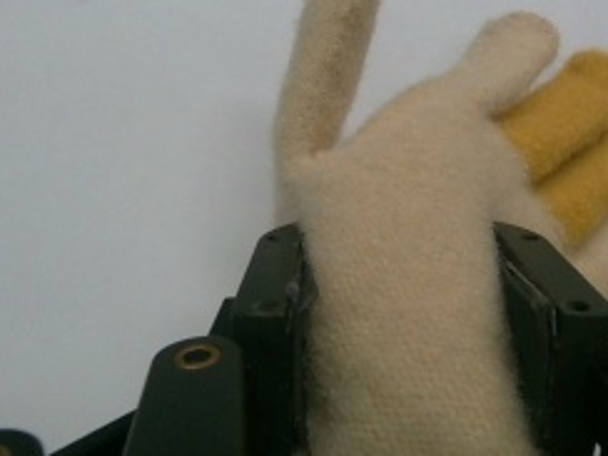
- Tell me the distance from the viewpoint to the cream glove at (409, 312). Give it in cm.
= 8.2
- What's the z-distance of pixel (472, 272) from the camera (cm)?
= 8.7
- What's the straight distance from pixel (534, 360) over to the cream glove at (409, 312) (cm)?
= 1.9
